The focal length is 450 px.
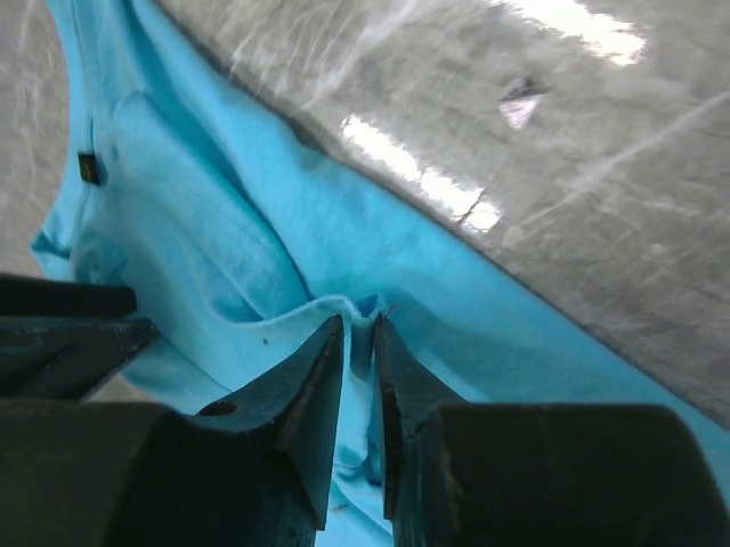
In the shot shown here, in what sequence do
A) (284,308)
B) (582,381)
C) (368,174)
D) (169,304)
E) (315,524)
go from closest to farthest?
(315,524), (582,381), (368,174), (284,308), (169,304)

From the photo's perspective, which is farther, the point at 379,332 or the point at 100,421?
the point at 379,332

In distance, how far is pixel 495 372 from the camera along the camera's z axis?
0.473ft

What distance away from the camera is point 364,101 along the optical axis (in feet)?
0.48

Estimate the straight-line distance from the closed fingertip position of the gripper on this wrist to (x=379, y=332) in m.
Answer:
0.02

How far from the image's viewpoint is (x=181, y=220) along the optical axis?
0.19 m

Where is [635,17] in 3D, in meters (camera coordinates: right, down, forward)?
(0.060, -0.058, 0.102)

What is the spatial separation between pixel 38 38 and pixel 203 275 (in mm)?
176

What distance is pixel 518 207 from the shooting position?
13.0 centimetres

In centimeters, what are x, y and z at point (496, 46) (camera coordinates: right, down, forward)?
(3.3, -6.1, 12.0)

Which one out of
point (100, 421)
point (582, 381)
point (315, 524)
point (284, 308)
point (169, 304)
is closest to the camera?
point (100, 421)

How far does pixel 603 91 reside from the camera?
110mm

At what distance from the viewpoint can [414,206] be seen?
14.8 centimetres

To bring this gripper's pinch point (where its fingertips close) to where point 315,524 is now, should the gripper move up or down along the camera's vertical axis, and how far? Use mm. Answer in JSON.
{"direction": "down", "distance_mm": 43}

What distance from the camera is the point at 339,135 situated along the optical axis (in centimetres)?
15.5

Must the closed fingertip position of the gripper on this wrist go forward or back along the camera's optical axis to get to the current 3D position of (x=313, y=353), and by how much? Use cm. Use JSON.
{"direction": "back", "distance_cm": 4.1}

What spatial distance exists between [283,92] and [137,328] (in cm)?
13.7

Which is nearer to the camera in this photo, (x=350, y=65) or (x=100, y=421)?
(x=100, y=421)

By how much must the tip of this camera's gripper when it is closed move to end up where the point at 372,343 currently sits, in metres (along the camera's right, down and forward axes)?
(0.005, 0.007, 0.008)

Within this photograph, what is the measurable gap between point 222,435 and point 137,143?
17.4cm

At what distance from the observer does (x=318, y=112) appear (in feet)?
0.52

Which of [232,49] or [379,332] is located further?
[232,49]

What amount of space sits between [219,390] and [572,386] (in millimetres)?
167

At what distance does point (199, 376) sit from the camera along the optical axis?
232mm

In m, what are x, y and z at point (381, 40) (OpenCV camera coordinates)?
(0.002, -0.071, 0.137)

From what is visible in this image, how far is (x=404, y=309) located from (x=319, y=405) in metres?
0.06

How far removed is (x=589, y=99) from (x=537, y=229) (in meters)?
0.04
